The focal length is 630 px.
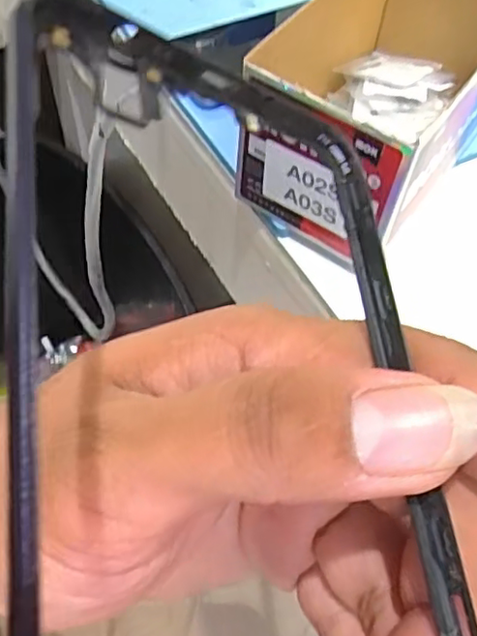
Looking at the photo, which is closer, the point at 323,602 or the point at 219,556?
the point at 323,602

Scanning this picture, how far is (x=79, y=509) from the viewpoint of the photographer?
0.363 feet

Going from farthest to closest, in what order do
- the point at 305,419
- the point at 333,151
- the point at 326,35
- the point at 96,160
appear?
1. the point at 96,160
2. the point at 326,35
3. the point at 333,151
4. the point at 305,419

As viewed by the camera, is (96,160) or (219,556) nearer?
(219,556)

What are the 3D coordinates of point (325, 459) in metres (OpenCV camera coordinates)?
(0.014, 0.023, 0.103)

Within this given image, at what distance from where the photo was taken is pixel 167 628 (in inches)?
17.97

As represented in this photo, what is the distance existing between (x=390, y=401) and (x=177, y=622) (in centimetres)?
41.2

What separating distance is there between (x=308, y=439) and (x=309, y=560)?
0.189 ft

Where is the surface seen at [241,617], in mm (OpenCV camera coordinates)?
(2, 222, 486)

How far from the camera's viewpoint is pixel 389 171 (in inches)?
11.29

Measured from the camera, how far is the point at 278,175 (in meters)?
0.337

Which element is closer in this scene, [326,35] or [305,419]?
[305,419]

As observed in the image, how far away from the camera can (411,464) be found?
105mm

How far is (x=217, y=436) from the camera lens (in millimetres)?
106

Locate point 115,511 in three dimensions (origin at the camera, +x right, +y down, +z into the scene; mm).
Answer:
(-21, 33, 110)

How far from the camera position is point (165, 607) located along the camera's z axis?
0.459 meters

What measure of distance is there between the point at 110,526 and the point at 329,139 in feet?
0.278

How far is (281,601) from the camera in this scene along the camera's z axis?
19.65 inches

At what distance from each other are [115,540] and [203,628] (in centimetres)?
40.6

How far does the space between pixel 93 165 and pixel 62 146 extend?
14.71 inches

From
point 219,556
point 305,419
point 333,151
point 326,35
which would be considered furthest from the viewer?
point 326,35

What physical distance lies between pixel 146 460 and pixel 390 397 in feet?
0.141

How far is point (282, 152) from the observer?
12.66 inches
